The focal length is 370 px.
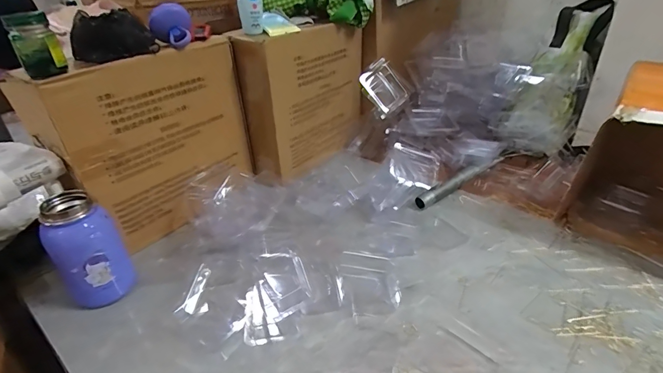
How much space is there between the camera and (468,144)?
77.7 cm

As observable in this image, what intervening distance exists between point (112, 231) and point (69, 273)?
2.56 inches

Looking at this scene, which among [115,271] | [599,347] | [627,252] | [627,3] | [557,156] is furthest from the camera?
[557,156]

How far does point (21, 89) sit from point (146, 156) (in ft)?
0.523

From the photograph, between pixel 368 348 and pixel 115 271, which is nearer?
pixel 368 348

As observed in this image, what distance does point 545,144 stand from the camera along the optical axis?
2.547 feet

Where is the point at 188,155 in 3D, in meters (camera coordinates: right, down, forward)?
(-0.237, -0.052, 0.617)

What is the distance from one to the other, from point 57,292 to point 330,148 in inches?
20.80

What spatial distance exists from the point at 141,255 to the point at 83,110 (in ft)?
0.756

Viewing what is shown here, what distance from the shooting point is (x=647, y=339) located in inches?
16.38

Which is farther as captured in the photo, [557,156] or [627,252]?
[557,156]

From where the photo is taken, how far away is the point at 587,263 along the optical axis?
52.3cm

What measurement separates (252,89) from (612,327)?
1.996ft

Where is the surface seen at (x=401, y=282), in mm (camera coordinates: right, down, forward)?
(95, 131, 507)

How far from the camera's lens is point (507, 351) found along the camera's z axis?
1.341 ft

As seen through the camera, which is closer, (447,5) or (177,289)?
(177,289)

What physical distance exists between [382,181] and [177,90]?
357 mm

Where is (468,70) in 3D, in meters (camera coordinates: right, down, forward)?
(0.271, -0.230, 0.738)

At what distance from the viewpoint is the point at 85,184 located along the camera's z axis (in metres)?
0.506

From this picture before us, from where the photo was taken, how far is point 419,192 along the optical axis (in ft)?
2.125

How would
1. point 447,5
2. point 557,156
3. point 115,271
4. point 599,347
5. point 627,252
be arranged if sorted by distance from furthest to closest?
point 447,5, point 557,156, point 627,252, point 115,271, point 599,347

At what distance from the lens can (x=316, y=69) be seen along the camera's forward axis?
0.701 metres

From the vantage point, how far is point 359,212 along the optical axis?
0.616 m
